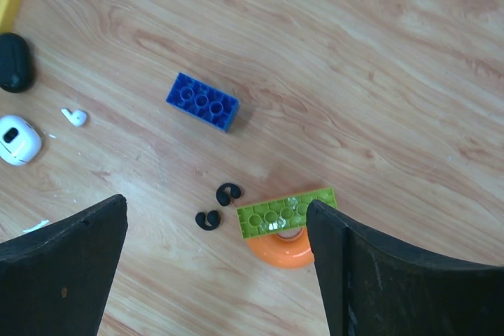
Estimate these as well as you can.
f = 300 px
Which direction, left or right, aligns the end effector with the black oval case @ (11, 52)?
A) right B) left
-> B
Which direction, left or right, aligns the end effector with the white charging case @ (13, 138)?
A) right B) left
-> B
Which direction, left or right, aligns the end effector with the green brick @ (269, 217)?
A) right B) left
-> A
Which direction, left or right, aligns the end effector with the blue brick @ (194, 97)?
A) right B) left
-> B
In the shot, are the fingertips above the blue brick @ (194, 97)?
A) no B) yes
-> A
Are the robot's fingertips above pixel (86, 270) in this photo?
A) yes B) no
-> A
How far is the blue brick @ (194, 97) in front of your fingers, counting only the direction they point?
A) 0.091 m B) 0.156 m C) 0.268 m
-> B
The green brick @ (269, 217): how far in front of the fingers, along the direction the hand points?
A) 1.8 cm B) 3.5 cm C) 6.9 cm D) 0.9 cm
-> C
